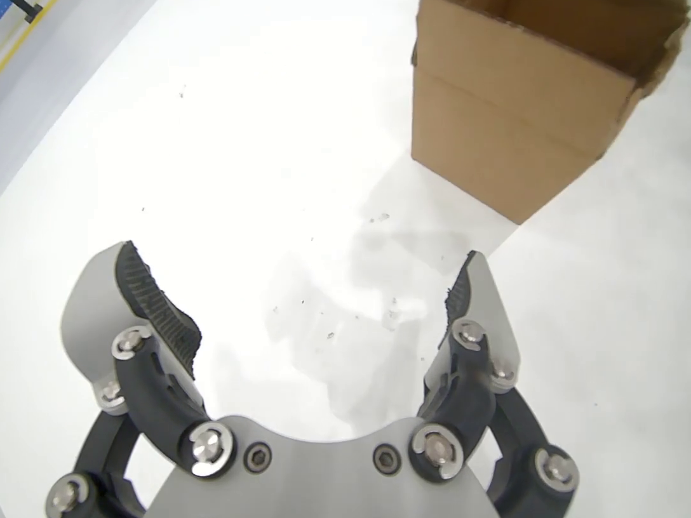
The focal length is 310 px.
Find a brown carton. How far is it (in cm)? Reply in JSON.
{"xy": [542, 47], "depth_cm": 8.2}
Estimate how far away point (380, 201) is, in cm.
20.2
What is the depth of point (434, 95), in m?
0.13
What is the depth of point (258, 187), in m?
0.23
